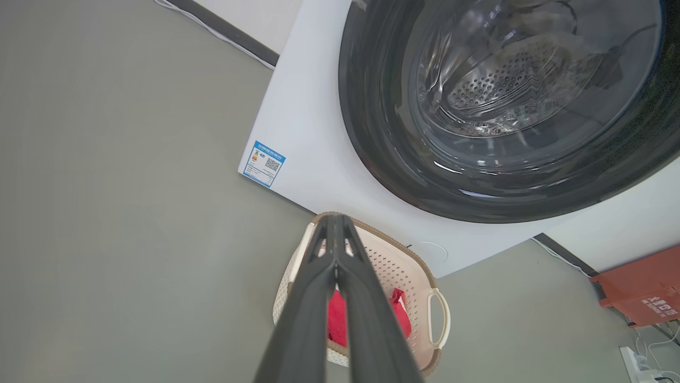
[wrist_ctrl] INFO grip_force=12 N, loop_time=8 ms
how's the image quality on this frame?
It's evenly lit but a bit hazy and soft, with the gripper blurred up close.

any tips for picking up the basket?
Grip it by a side handle or the rim and lift slowly so it stays level and nothing falls out.

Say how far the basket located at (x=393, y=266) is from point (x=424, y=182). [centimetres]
roughly 22.4cm

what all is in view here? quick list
washing machine, laundry basket, red cloth, reddish box, cables, gripper

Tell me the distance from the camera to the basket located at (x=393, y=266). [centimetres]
roughly 61.6cm

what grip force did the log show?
The log shows a grip force of 12 N.

